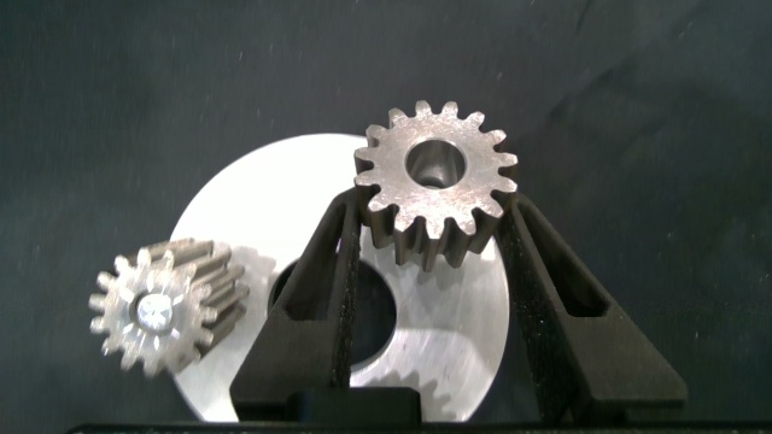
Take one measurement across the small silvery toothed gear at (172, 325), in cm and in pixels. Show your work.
True size ≈ 4.1 cm
Opposite edges: (156, 245), (181, 369)
Size in pixels = √((181 - 156)² + (369 - 245)²) = 126 px
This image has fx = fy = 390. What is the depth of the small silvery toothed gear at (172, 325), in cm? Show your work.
Distance from the camera = focal length × true size / size in pixels = 390 × 4.1 / 126 = 12.7 cm
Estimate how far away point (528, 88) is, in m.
0.15
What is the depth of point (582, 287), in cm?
8.4
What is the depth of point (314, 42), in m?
0.15
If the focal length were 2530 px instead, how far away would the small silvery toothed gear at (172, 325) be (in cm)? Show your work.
Distance from the camera = focal length × true size / size in pixels = 2530 × 4.1 / 126 = 82.3 cm
